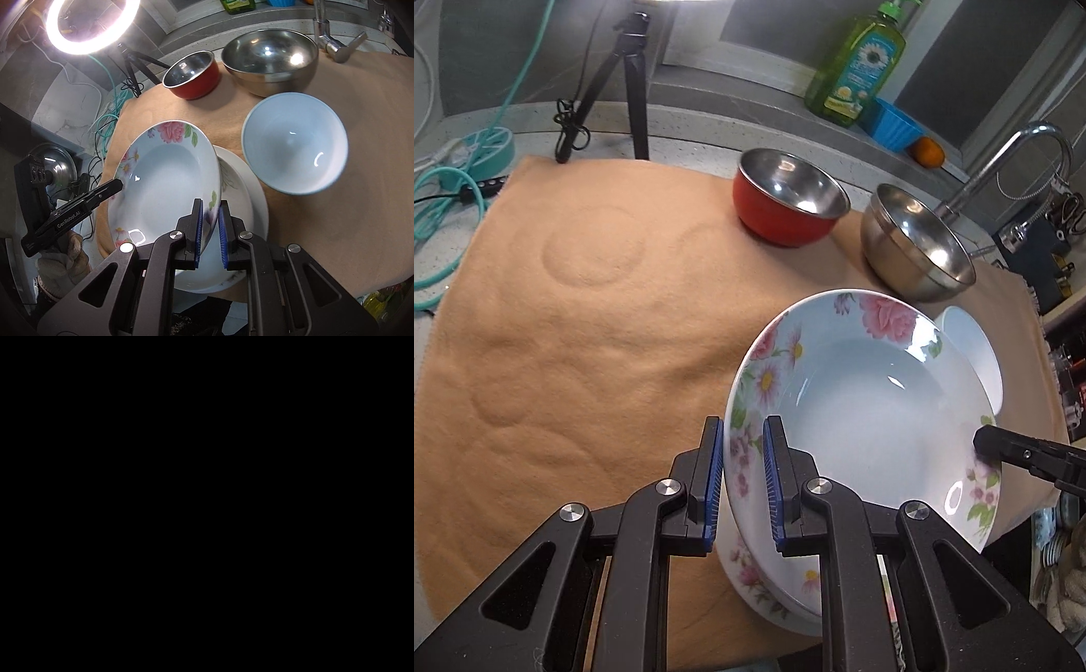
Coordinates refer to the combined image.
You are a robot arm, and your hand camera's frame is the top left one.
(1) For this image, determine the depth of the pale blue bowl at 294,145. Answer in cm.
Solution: About 16.6 cm.
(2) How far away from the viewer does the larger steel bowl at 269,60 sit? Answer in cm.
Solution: About 20.7 cm.
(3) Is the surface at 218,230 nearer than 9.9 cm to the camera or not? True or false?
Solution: False.
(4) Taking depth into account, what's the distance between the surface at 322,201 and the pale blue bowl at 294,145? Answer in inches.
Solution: About 3.0 in.
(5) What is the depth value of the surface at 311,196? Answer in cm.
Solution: About 15.6 cm.
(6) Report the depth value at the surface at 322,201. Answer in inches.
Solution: About 5.8 in.
